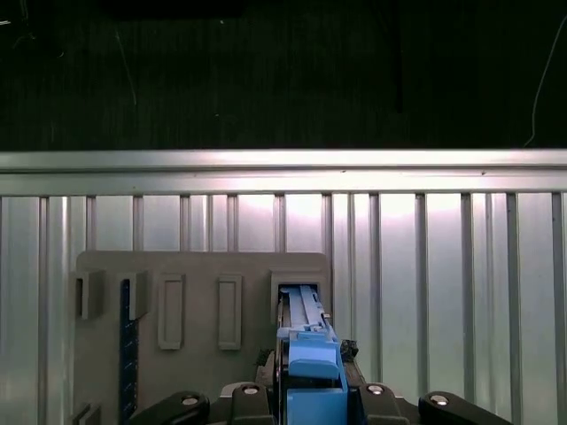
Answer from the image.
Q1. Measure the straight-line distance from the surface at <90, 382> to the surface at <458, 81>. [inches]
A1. 50 inches.

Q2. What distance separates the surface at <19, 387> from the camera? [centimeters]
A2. 29 centimeters.

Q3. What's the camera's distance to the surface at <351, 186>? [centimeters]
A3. 30 centimeters.

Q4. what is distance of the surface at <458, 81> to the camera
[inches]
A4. 45 inches.

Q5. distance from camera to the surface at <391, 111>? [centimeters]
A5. 112 centimeters.

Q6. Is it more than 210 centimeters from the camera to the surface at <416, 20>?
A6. No.

